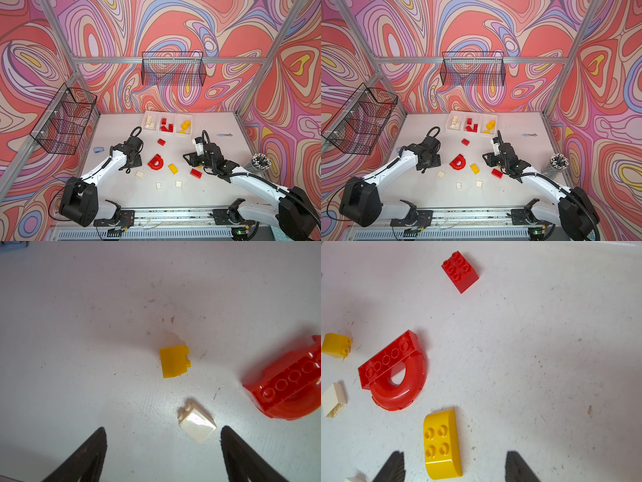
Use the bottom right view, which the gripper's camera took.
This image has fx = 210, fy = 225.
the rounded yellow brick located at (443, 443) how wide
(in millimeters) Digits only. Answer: 37
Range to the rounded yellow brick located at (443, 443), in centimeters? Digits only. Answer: 21.9
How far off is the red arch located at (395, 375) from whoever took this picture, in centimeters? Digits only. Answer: 30.8
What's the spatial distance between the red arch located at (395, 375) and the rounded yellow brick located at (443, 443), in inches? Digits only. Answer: 4.9
